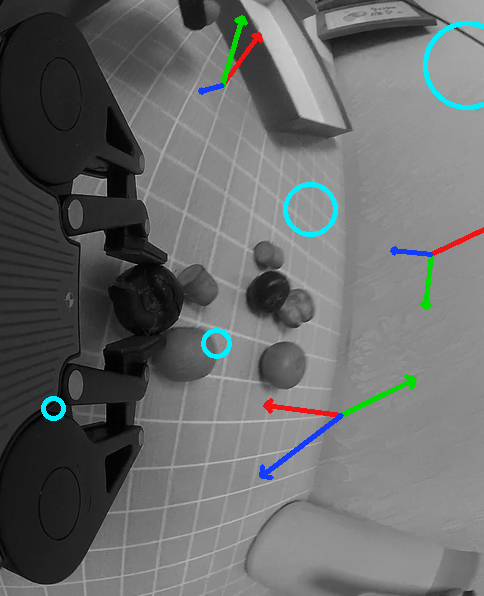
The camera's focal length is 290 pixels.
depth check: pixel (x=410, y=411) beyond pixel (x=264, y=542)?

Yes.

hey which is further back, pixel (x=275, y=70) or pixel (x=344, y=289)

pixel (x=344, y=289)

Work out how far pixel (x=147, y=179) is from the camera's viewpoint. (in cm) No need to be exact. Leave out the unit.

19

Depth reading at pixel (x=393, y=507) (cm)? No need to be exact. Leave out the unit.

28

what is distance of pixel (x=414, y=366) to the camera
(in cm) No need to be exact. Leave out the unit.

34

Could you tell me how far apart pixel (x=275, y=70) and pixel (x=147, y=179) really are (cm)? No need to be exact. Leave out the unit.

20

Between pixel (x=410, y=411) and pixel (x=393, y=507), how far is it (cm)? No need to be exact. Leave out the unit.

14

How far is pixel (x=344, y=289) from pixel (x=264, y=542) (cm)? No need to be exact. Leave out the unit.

38

